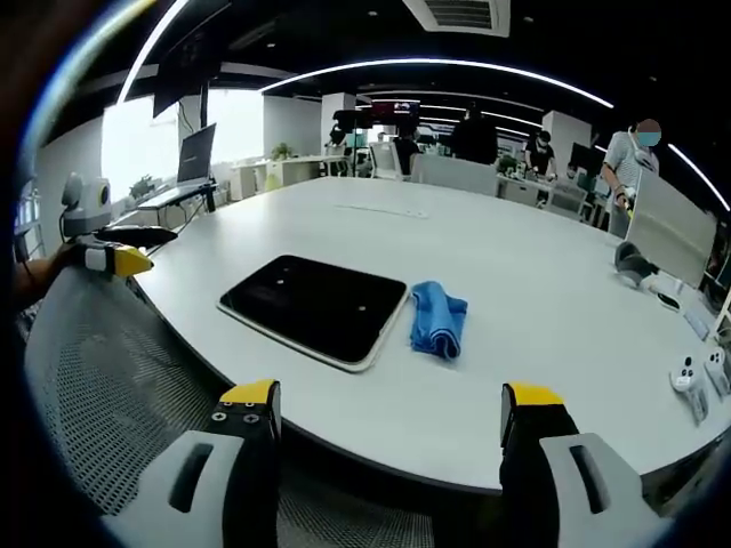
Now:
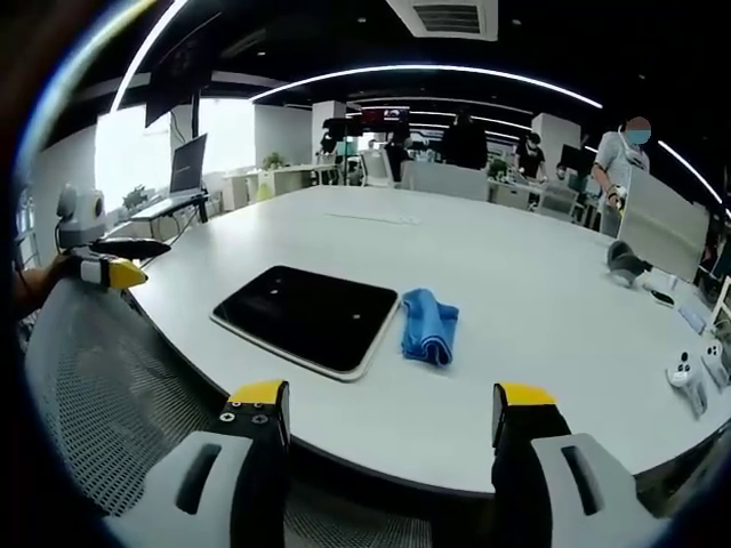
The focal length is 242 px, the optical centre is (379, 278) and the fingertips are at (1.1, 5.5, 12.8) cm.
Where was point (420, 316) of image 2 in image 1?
[429, 308]
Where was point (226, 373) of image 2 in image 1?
[231, 363]
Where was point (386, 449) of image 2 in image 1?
[392, 442]
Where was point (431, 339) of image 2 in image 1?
[440, 332]
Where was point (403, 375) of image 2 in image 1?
[411, 367]
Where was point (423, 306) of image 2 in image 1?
[432, 299]
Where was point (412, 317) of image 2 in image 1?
[421, 310]
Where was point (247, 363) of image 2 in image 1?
[253, 352]
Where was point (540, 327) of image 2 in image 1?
[547, 324]
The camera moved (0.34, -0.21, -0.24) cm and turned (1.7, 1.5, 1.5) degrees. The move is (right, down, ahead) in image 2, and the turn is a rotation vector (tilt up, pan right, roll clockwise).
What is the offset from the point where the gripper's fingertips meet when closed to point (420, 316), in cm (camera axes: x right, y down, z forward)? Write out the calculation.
In image 1: (429, 308)
Lens distortion: small
Corrected for the turn = (429, 308) rotated by (-1.7, -1.5, -1.5) degrees = (423, 314)
Shift in x = 423 - 420 = 3 px, too small to triangulate
Depth ≈ 25.9 cm
Right of the camera ≈ 4.5 cm
Down from the camera ≈ 4.2 cm
Offset = (right, down, depth) - fingertips = (4.5, 4.2, 25.9) - (1.1, 5.5, 12.8) = (3.4, -1.3, 13.1) cm
Would closing now pinch that exact spot? no
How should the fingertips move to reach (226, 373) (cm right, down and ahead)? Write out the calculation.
In image 1: (231, 363)
Lens distortion: too large to triangulate
Depth ≈ 19.9 cm
Right of the camera ≈ -15.8 cm
Down from the camera ≈ 9.9 cm
Offset = (right, down, depth) - fingertips = (-15.8, 9.9, 19.9) - (1.1, 5.5, 12.8) = (-16.9, 4.4, 7.1) cm
Would closing now pinch that exact spot? no
